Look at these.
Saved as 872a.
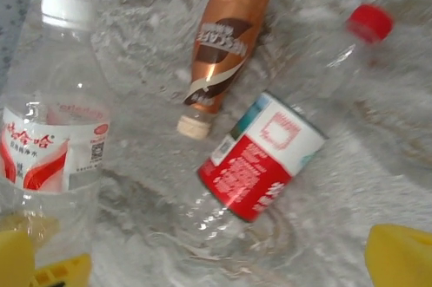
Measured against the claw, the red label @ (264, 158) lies right.
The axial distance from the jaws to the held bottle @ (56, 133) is 103 mm.
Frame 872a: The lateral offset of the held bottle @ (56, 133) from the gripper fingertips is 81 mm to the left.
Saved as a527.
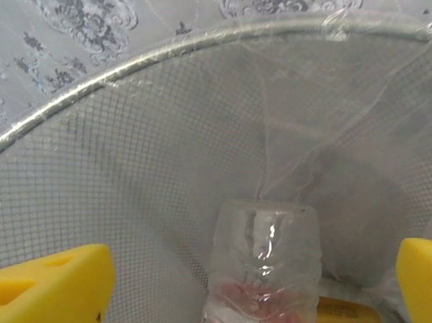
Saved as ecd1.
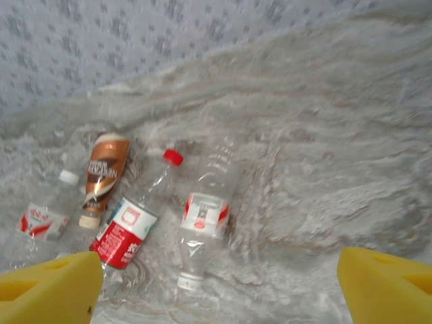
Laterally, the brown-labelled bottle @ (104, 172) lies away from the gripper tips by 187 mm to the left.
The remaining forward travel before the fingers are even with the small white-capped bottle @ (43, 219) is 280 mm.
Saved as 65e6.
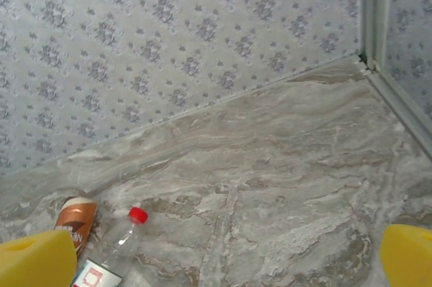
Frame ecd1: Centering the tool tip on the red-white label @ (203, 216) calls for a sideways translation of 18 mm to the left.
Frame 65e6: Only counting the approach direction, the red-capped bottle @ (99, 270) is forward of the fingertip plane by 249 mm.
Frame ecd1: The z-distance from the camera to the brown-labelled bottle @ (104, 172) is 439 mm.
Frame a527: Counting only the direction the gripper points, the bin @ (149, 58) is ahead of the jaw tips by 86 mm.
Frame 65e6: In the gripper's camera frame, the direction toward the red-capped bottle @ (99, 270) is down.
